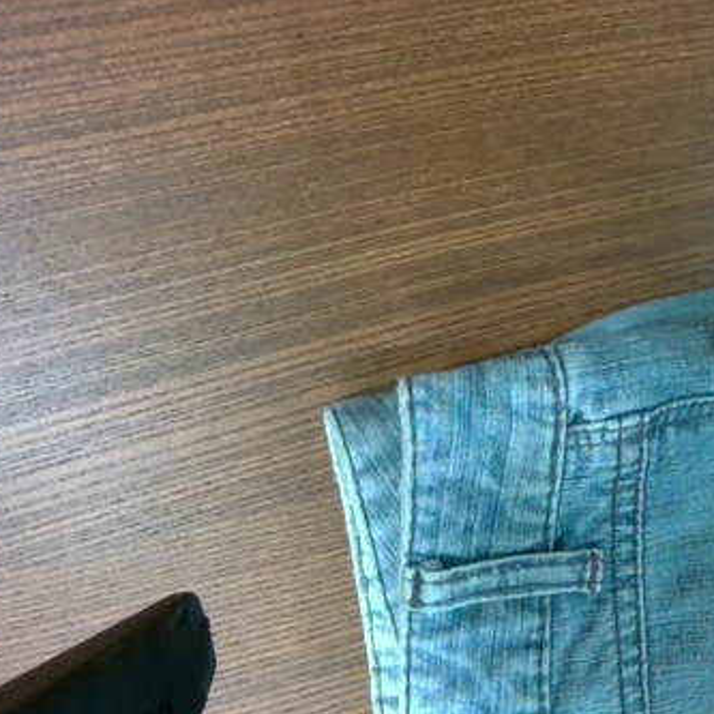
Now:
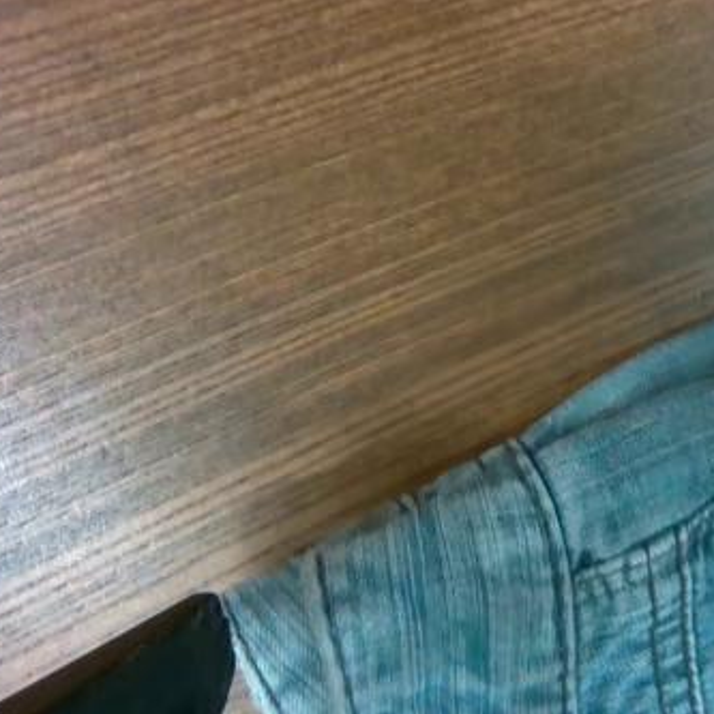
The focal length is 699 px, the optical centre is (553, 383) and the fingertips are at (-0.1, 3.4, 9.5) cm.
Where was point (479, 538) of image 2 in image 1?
[512, 386]
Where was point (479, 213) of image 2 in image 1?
[543, 185]
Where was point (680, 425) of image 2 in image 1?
[657, 345]
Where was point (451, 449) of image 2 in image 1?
[494, 348]
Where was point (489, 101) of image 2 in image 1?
[564, 108]
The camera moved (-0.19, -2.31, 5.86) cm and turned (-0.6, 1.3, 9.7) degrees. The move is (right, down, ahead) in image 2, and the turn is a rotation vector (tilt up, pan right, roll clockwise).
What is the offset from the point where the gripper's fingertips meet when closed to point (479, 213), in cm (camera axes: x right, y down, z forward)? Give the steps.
In image 1: (543, 185)
Lens distortion: small
With the camera's turn undone = (543, 185) rotated by (0.6, -1.3, -9.7) degrees = (493, 183)
Disparity in y = 183 - 213 = -30 px
Pixels from centre = 183 - 383 = -200 px
Depth = (focal length * move down - pixels from centre * move ahead) / disparity = (699 * (-2.31) - (-200) * 5.86) / (-30) = (-1614.69 - (-1172)) / (-30) = -442.69 / (-30) = 14.8 cm
Right of the camera = (x - centre x) * depth / focal length = (479 - 553) * 14.8 / 699 = -1.6 cm
Down from the camera = (y - centre y) * depth / focal length = (213 - 383) * 14.8 / 699 = -3.6 cm
From the fingertips = (right, down, depth) - fingertips = (-1.6, -3.6, 14.8) - (-0.1, 3.4, 9.5) = (-1.5, -7.0, 5.3) cm
Between the fingers? no
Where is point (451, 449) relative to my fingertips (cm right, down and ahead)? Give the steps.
In image 1: (494, 348)
Lens distortion: small
With the camera's turn undone = (494, 348) rotated by (0.6, -1.3, -9.7) degrees = (472, 352)
Disparity in y = 352 - 449 = -97 px
Pixels from centre = 352 - 383 = -31 px
Depth = (focal length * move down - pixels from centre * move ahead) / disparity = (699 * (-2.31) - (-31) * 5.86) / (-97) = (-1614.69 - (-181.66)) / (-97) = -1433.03 / (-97) = 14.8 cm
Right of the camera = (x - centre x) * depth / focal length = (451 - 553) * 14.8 / 699 = -2.2 cm
Down from the camera = (y - centre y) * depth / focal length = (449 - 383) * 14.8 / 699 = 1.4 cm
From the fingertips = (right, down, depth) - fingertips = (-2.2, 1.4, 14.8) - (-0.1, 3.4, 9.5) = (-2.1, -2.0, 5.3) cm
Between the fingers? no
